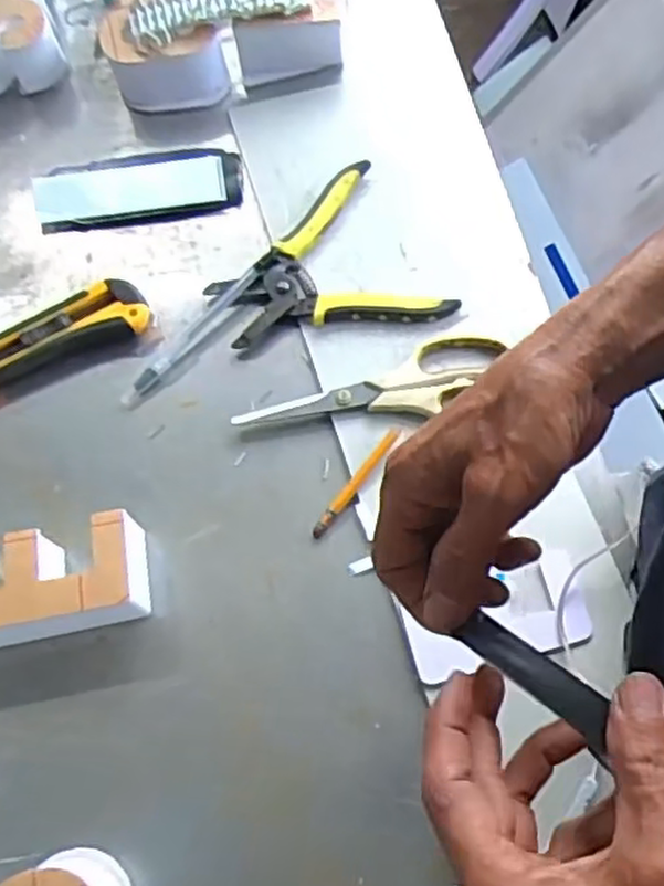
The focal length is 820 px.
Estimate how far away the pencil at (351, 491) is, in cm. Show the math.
Opposite edges: (397, 429), (315, 539)
True size across the view ~ 8.8 cm
Apparent size = sqrt((397 - 315)**2 + (539 - 429)**2) = 137 px
Distance from the camera = focal length * true size / apparent size = 820 * 8.8 / 137 = 52.7 cm
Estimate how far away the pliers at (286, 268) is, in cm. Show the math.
Opposite edges: (203, 292), (459, 307)
True size across the view ~ 18.3 cm
Apparent size = sqrt((459 - 203)**2 + (307 - 292)**2) = 256 px
Distance from the camera = focal length * true size / apparent size = 820 * 18.3 / 256 = 58.6 cm
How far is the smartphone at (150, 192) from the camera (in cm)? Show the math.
Opposite edges: (35, 202), (244, 177)
True size across the view ~ 15.6 cm
Apparent size = sqrt((244 - 35)**2 + (202 - 177)**2) = 210 px
Distance from the camera = focal length * true size / apparent size = 820 * 15.6 / 210 = 60.9 cm
